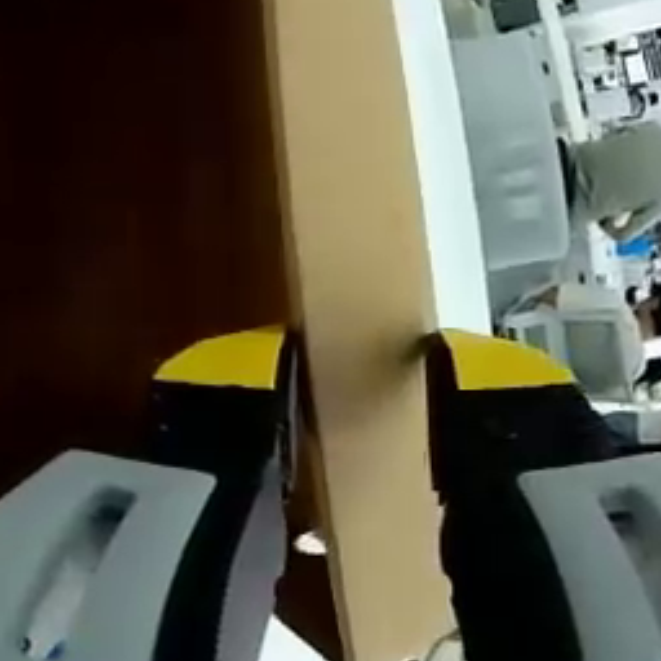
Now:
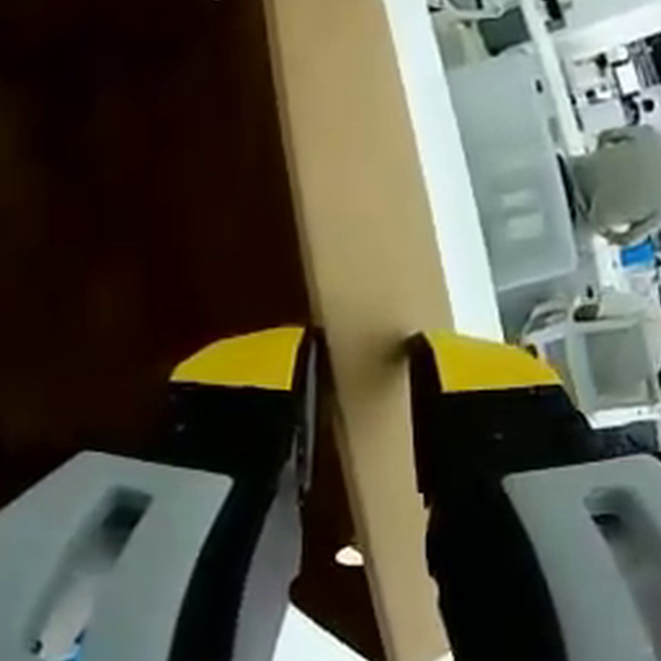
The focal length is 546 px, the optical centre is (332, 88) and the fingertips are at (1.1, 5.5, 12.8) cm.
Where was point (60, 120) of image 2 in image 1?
[40, 75]
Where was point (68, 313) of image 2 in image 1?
[40, 267]
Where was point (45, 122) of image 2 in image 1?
[23, 78]
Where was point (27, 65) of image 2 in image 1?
[8, 19]
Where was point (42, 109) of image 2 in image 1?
[21, 65]
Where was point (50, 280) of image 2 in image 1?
[23, 234]
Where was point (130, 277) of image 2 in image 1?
[106, 233]
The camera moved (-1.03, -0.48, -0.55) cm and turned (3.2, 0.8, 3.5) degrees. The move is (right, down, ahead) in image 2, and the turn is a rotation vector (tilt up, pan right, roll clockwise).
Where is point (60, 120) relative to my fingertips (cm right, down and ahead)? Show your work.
Same point in image 1: (40, 75)
Lens distortion: too large to triangulate
Depth by eye: about 29.3 cm
Right of the camera: about -16.0 cm
Down from the camera: about 1.8 cm
From the fingertips = (right, down, depth) - fingertips = (-16.0, 1.8, 29.3) - (1.1, 5.5, 12.8) = (-17.1, -3.7, 16.5) cm
If I closed now, would that point be between the fingertips? no
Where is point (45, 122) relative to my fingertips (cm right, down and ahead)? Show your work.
Same point in image 1: (23, 78)
Lens distortion: too large to triangulate
Depth by eye: about 28.5 cm
Right of the camera: about -16.7 cm
Down from the camera: about 2.0 cm
From the fingertips = (right, down, depth) - fingertips = (-16.7, 2.0, 28.5) - (1.1, 5.5, 12.8) = (-17.8, -3.5, 15.7) cm
If I closed now, would that point be between the fingertips? no
